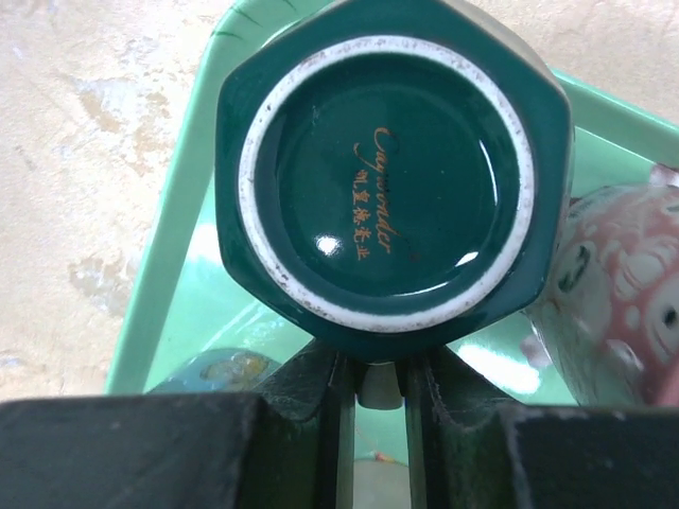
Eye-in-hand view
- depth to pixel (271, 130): 7 cm.
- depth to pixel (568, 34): 17 cm.
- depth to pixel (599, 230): 14 cm.
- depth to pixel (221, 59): 18 cm.
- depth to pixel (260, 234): 7 cm.
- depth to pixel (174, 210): 20 cm.
